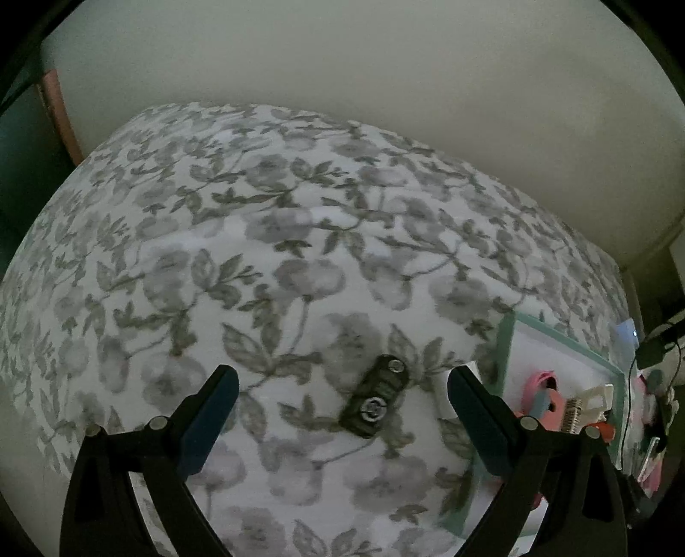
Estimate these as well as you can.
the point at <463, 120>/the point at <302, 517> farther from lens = point at <463, 120>
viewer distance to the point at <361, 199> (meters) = 0.31
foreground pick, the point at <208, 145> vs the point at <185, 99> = point at <208, 145>
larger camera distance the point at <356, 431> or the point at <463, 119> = point at <463, 119>
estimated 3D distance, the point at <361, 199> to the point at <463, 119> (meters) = 0.27
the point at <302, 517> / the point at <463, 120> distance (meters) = 0.58
